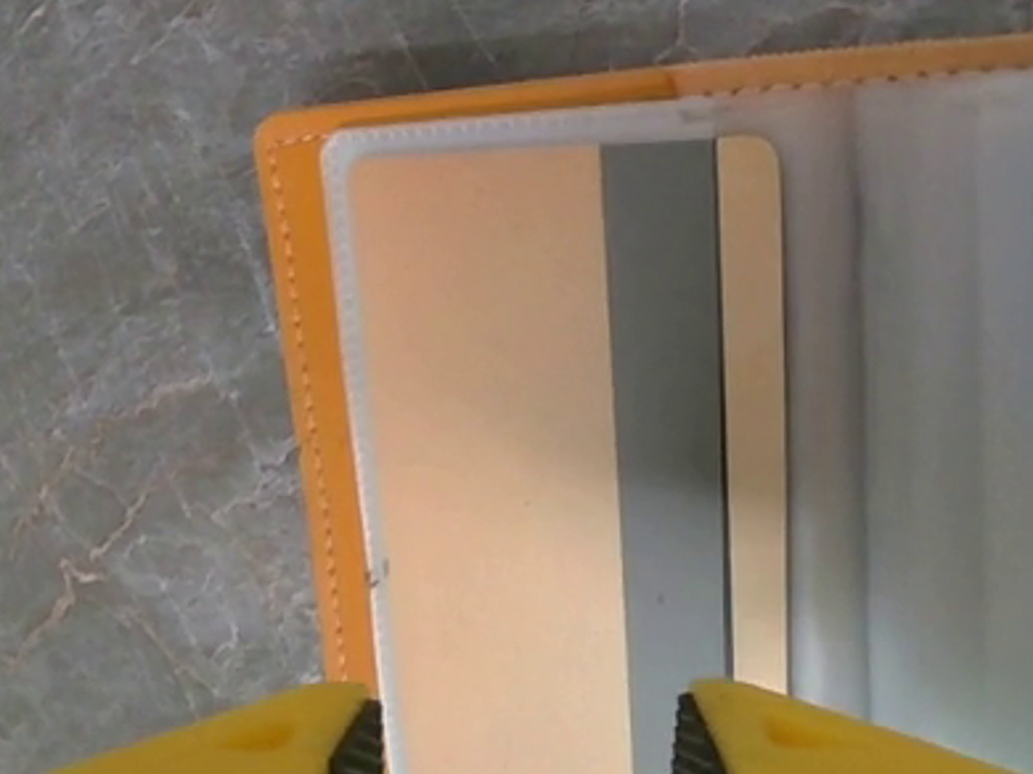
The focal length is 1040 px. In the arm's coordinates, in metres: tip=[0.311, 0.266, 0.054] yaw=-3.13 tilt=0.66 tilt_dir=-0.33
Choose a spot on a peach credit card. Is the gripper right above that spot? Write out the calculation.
Peach credit card: at (475, 478)
Spot straight below the gripper: (664, 614)
Offset right in the image ≈ -0.025 m
Offset up in the image ≈ 0.010 m
Image right, in the arm's axes = (cos(yaw), sin(yaw)) = (cos(-3.13), sin(-3.13)) = (-1.000, -0.012)
Image up, in the arm's axes = (-sin(yaw), cos(yaw)) = (0.012, -1.000)
Move = offset right * image right + offset up * image up = -0.025 * (-1.000, -0.012) + 0.010 * (0.012, -1.000) = (0.025, -0.010) m
Target = tip + move = (0.311, 0.266) + (0.025, -0.010) = (0.336, 0.256) m
Distance to move = sqrt(0.025^2 + (-0.010)^2) = 0.027 m
Lined up (within 0.02 m)? 0.027 >= 0.02, so no
